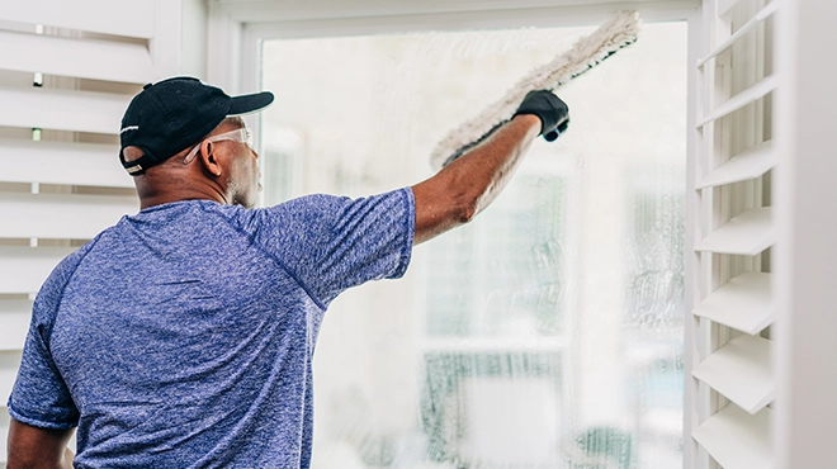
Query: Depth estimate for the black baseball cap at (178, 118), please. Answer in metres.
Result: 1.76 meters
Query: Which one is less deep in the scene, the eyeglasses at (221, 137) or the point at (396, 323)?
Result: the eyeglasses at (221, 137)
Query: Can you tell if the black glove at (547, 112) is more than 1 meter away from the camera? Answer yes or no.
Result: yes
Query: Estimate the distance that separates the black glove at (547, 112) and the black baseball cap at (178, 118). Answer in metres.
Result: 0.61 meters
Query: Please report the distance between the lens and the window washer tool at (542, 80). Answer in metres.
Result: 1.92 meters
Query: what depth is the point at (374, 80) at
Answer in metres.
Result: 2.15 meters
